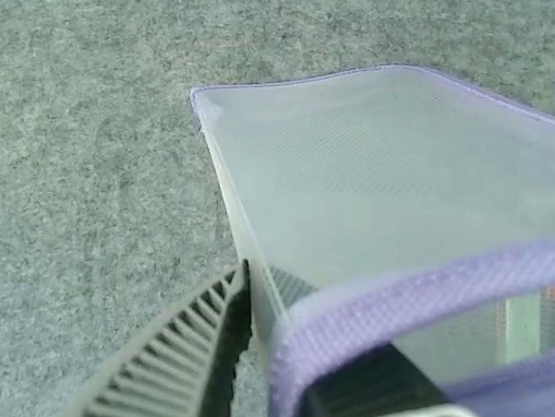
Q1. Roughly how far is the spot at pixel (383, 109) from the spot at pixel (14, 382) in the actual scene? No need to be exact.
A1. roughly 234mm

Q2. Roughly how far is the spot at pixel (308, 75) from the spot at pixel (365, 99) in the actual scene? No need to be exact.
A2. roughly 44mm

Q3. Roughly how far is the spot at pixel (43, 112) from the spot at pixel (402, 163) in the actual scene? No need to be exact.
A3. roughly 204mm

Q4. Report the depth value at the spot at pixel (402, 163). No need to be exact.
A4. roughly 229mm

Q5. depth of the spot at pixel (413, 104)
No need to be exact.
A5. roughly 255mm

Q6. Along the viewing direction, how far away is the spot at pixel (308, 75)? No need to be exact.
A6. roughly 285mm

